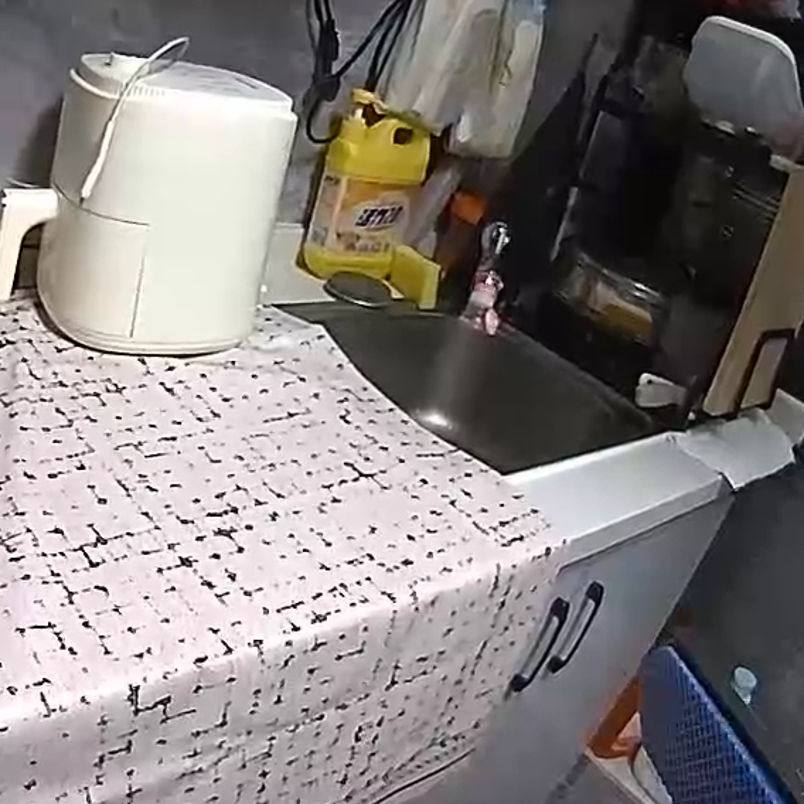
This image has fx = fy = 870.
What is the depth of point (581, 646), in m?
0.899
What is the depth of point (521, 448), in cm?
89.0
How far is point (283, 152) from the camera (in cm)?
77.4
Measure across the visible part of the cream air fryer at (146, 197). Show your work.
Physical span: about 21.1 cm
Edge pixels: (50, 178), (274, 223)
Span in the image = sqrt((274 - 50)^2 + (223 - 178)^2) = 228 px
